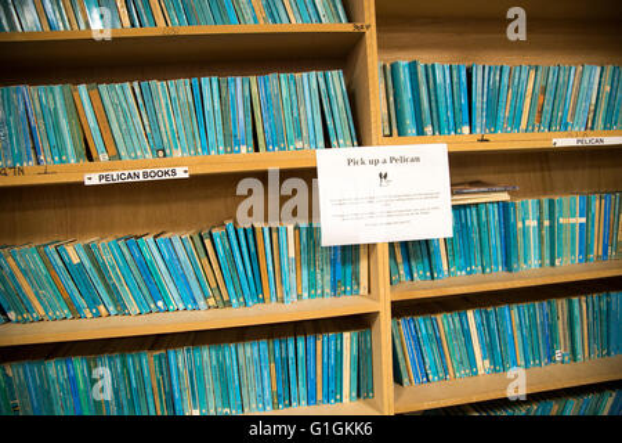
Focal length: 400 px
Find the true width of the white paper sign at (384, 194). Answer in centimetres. Around 29.3 centimetres, I'd say.
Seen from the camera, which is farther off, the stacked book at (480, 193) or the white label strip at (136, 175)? The stacked book is the more distant one.
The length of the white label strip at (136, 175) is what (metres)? Somewhere around 0.223 metres.
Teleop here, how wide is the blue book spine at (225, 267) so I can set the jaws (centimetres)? Maybe 1.8 centimetres.
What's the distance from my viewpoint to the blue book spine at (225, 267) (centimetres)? Its depth is about 95.3 centimetres.
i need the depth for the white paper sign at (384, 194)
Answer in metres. The depth is 0.901 metres.
